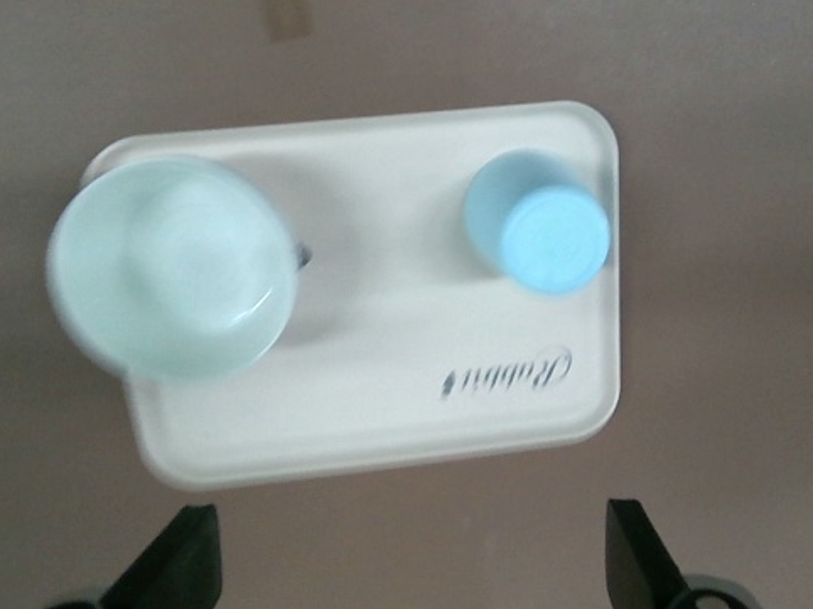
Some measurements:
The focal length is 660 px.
Is the light blue cup located at 537,225 small enough across to fit a 3 cm opening? Reply YES or NO.
=> NO
